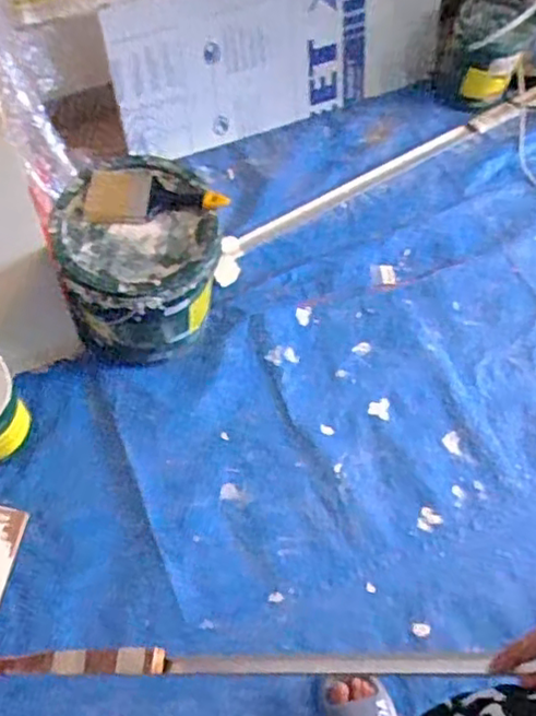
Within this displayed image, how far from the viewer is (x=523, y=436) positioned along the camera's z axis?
60.68 inches

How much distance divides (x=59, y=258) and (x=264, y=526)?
2.126ft

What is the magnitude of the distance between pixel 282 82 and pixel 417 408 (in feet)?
2.868

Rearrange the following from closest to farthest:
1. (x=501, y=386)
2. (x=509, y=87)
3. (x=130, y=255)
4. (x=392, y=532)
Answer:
(x=130, y=255)
(x=392, y=532)
(x=501, y=386)
(x=509, y=87)

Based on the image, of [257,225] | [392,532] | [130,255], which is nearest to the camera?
[130,255]

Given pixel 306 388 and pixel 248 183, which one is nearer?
pixel 306 388

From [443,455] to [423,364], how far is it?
0.213 meters

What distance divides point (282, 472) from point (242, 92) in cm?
94.2

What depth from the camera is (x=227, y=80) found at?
1729mm

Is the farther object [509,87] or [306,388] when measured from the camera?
[509,87]

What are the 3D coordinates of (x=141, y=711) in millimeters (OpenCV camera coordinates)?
(-224, 622, 1235)

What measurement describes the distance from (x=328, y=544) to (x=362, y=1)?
1281mm

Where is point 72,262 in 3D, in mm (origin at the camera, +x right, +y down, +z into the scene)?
(-349, -169, 1248)

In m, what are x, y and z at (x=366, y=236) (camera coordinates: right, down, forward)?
(0.232, -0.292, 1.772)

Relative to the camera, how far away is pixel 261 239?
1728 millimetres

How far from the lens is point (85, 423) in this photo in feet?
4.828

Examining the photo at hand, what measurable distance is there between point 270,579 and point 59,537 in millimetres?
424

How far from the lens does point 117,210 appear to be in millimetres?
1307

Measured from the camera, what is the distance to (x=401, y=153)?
75.18 inches

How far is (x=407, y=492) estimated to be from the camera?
4.782ft

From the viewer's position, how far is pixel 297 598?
1367 millimetres

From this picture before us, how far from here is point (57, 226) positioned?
49.88 inches
